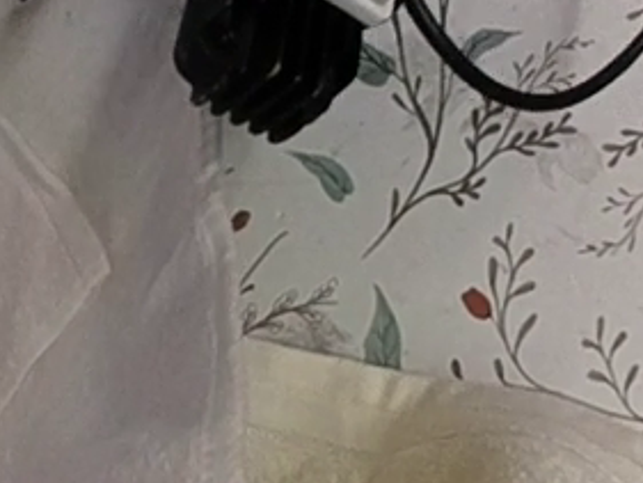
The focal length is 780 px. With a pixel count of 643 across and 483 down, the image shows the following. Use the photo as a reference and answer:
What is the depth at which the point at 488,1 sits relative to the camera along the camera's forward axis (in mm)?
275

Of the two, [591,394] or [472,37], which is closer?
[591,394]

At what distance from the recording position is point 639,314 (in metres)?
0.24

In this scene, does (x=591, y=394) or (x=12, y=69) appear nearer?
(x=591, y=394)

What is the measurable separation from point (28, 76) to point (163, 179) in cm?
7.6

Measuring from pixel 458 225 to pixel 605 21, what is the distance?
3.75 inches

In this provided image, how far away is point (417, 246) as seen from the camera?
25.7cm

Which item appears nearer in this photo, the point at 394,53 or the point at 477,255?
the point at 477,255

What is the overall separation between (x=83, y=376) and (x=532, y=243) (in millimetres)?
156

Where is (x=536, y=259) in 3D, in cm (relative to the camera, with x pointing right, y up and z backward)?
(7.1, -0.7, -25.1)

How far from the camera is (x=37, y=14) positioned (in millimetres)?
299

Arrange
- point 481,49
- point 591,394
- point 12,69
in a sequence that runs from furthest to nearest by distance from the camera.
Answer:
1. point 12,69
2. point 481,49
3. point 591,394

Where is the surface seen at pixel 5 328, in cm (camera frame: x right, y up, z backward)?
(-11.2, -3.3, -26.3)

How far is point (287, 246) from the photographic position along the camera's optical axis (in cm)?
26.3

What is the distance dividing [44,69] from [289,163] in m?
0.11

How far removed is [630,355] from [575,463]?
0.150ft

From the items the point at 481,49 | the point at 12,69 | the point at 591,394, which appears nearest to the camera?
the point at 591,394

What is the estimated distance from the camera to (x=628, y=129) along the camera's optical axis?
0.26 m

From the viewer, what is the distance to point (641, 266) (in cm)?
24.6

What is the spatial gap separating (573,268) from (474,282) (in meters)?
0.03

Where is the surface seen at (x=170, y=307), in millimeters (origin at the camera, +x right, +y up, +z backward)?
(-50, -22, -256)

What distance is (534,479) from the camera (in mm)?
212

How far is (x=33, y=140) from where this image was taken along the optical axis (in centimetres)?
28.2
